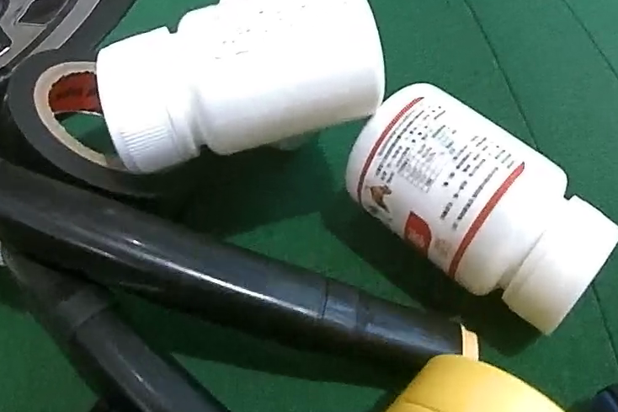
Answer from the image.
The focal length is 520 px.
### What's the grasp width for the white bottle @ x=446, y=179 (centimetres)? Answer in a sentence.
The span of the white bottle @ x=446, y=179 from edge to edge is 3.3 cm.

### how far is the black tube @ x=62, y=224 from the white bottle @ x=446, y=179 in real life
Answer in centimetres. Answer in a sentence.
The distance of the white bottle @ x=446, y=179 from the black tube @ x=62, y=224 is about 8.0 cm.

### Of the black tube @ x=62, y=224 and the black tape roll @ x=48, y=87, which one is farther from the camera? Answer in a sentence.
Of the black tape roll @ x=48, y=87 and the black tube @ x=62, y=224, the one farther from the camera is the black tape roll.

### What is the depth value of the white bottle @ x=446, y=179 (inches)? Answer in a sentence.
The distance between the lens and the white bottle @ x=446, y=179 is 4.3 in.

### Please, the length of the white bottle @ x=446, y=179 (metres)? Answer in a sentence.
The span of the white bottle @ x=446, y=179 along its longest direction is 0.060 m.

